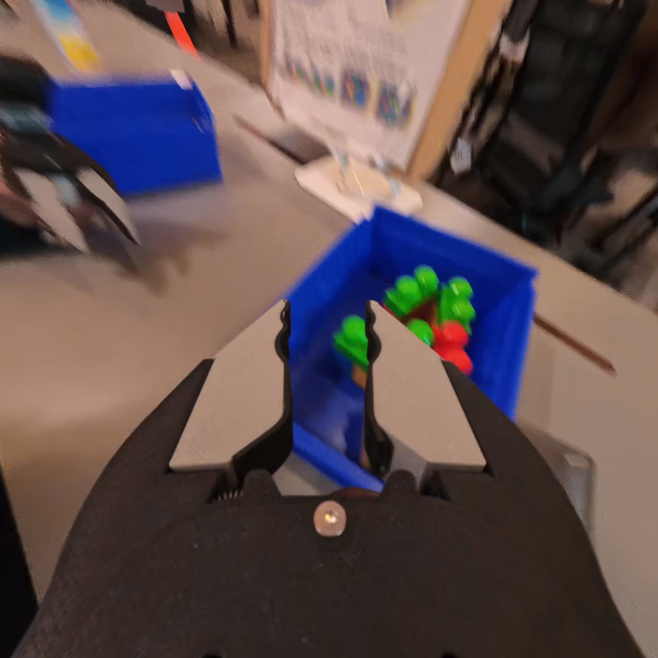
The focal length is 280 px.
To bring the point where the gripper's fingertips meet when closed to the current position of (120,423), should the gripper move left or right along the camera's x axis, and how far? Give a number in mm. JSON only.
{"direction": "left", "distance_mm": 215}

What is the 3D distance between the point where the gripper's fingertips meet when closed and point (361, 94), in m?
0.37

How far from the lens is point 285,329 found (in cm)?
10.9

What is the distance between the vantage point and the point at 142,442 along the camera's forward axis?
67 mm

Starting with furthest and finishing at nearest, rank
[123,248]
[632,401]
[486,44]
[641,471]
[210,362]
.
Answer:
[123,248]
[632,401]
[641,471]
[486,44]
[210,362]

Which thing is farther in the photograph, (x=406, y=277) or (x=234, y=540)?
(x=406, y=277)

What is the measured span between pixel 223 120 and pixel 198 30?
15.038ft

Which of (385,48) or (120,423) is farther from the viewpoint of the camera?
(385,48)

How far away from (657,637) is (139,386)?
0.52 m

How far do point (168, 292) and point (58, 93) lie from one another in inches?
18.37

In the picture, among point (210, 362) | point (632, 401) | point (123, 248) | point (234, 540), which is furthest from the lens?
point (123, 248)

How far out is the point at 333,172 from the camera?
1.934 feet

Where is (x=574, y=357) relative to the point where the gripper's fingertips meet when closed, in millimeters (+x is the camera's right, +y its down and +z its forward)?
(335, 53, 224)

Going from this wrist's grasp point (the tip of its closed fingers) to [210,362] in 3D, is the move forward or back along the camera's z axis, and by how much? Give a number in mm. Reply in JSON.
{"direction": "back", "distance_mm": 61}

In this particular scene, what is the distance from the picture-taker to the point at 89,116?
0.53m

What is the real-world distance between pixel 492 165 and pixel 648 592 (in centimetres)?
167.5

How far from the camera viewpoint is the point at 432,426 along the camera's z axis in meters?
0.07

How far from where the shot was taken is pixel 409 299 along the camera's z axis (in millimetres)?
321

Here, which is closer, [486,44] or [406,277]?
[486,44]

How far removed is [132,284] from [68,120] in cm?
41.4

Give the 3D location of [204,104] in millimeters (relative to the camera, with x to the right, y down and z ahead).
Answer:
(-234, -420, 517)

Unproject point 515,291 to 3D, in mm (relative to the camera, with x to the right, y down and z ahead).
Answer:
(225, -45, 333)

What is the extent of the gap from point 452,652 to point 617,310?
594 millimetres

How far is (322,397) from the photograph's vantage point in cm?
31.5

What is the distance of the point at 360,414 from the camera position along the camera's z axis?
30.8 centimetres

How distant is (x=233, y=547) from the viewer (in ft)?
0.15

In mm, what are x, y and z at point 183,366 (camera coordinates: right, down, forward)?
(-171, 44, 324)
